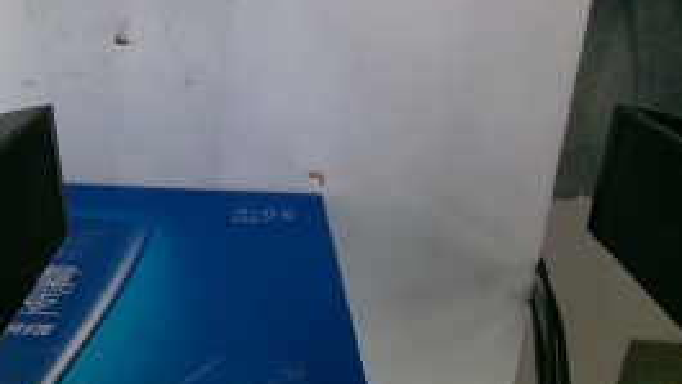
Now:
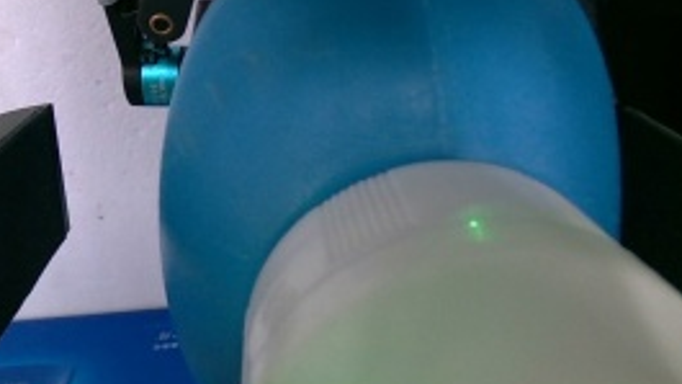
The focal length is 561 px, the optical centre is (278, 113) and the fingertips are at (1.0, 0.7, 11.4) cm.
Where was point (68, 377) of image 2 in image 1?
[147, 232]
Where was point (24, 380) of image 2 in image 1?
[101, 229]
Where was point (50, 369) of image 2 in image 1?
[128, 224]
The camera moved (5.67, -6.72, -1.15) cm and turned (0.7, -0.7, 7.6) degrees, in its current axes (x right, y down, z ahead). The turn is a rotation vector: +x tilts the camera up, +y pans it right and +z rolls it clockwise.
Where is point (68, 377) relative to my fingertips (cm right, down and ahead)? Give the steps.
Same point in image 1: (147, 232)
Lens distortion: small
With the camera's turn undone = (147, 232) rotated by (-0.7, 0.7, -7.6) degrees = (171, 255)
Parallax in y = 255 − 377 = -122 px
Pixels from centre = 255 − 113 = 142 px
Depth = (focal length × move down − pixels from centre × move ahead) / parallax = (561 × (-6.72) − 142 × (-1.15)) / (-122) = (-3769.92 − (-163.3)) / (-122) = -3606.62 / (-122) = 29.6 cm
Right of the camera = (x − centre x) × depth / focal length = (68 − 278) × 29.6 / 561 = -11.1 cm
Down from the camera = (y − centre y) × depth / focal length = (377 − 113) × 29.6 / 561 = 13.9 cm
Offset = (right, down, depth) − fingertips = (-11.1, 13.9, 29.6) − (1.0, 0.7, 11.4) = (-12.1, 13.2, 18.2) cm
Between the fingers? no
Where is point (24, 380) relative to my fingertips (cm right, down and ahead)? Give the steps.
Same point in image 1: (101, 229)
Lens distortion: small
With the camera's turn undone = (101, 229) rotated by (-0.7, 0.7, -7.6) degrees = (125, 258)
Parallax in y = 258 − 380 = -122 px
Pixels from centre = 258 − 113 = 145 px
Depth = (focal length × move down − pixels from centre × move ahead) / parallax = (561 × (-6.72) − 145 × (-1.15)) / (-122) = (-3769.92 − (-166.75)) / (-122) = -3603.17 / (-122) = 29.5 cm
Right of the camera ≈ -13.5 cm
Down from the camera ≈ 14.2 cm
Offset = (right, down, depth) − fingertips = (-13.5, 14.2, 29.5) − (1.0, 0.7, 11.4) = (-14.5, 13.5, 18.1) cm
Between the fingers? no
